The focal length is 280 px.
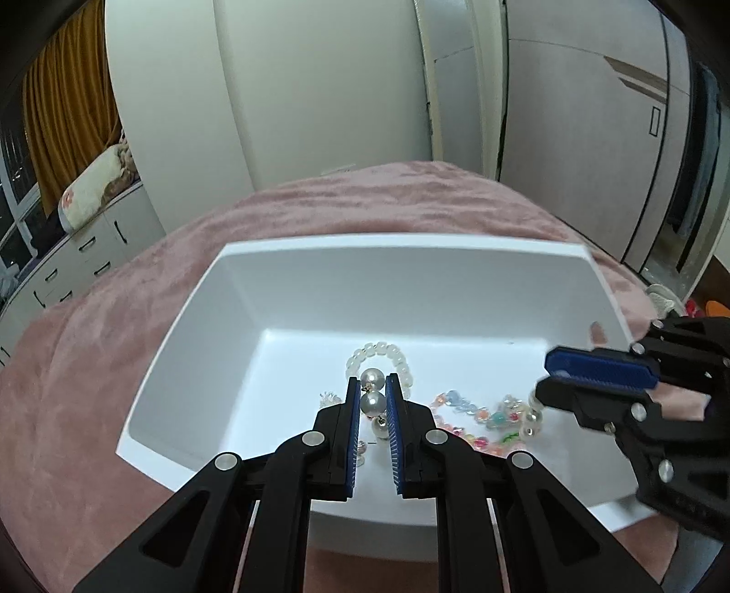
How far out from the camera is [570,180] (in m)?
1.018

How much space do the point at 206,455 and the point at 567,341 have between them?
299 mm

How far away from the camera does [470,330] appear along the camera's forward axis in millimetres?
226

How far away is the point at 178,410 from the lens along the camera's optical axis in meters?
0.150

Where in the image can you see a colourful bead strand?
[483,417]

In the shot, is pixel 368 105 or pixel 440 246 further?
pixel 368 105

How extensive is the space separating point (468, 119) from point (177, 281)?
1.459 m

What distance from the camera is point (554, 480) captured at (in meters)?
0.054

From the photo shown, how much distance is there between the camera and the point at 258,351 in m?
0.253

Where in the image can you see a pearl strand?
(372, 401)

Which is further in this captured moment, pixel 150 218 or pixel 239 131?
pixel 150 218

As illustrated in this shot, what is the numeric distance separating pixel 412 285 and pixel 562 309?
12.4 cm

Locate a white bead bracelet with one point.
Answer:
[392, 353]

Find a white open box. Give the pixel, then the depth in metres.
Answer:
(191,315), 0.171 metres

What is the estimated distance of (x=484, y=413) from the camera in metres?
0.189

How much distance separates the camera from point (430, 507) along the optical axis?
15.3cm

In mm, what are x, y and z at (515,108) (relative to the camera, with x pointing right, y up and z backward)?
(806, 1126, -1063)

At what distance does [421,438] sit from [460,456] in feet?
0.046

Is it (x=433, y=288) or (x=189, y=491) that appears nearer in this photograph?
(x=189, y=491)

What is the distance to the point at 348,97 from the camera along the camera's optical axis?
2.847 ft

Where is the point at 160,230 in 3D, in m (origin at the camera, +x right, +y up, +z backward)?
(-0.993, 0.400, -1.024)

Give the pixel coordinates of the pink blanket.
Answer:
(91, 388)
